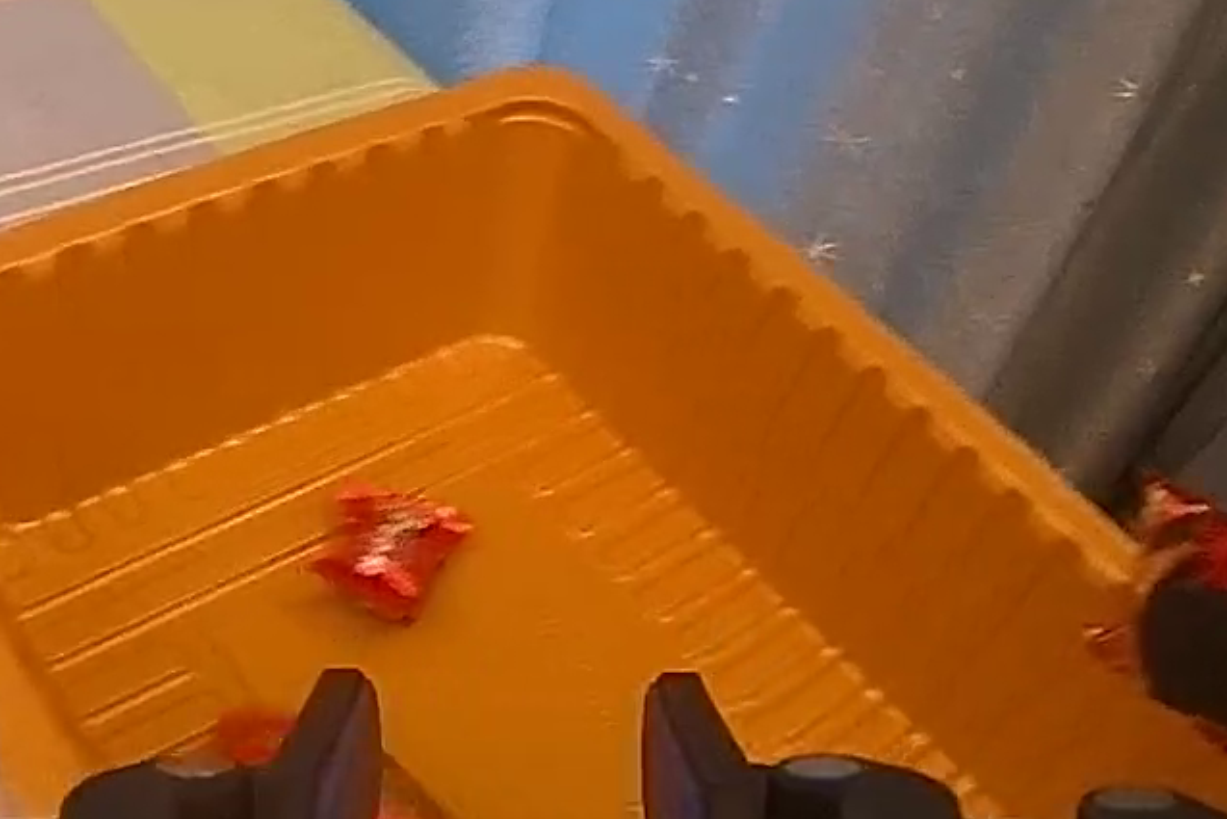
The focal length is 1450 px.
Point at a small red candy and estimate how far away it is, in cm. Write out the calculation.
Location: (395, 554)
Edge pixels: (351, 599), (418, 495)
Apparent span = √((418 - 351)² + (599 - 495)²) = 124 px
True span ≈ 2.8 cm
Distance from the camera = focal length × true span / apparent span = 1450 × 2.8 / 124 = 32.7 cm
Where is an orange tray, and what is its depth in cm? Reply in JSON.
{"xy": [251, 207], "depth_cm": 32.7}
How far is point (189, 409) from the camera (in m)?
0.34
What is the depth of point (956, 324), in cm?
116.0
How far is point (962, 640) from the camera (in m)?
0.31
